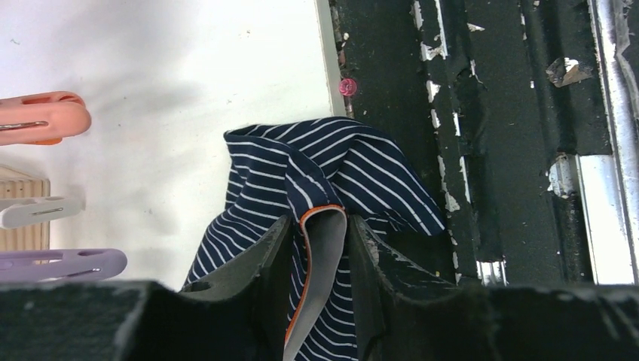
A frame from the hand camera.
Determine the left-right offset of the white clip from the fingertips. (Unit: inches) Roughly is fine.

left: 8

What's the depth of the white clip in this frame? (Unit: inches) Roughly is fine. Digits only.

9

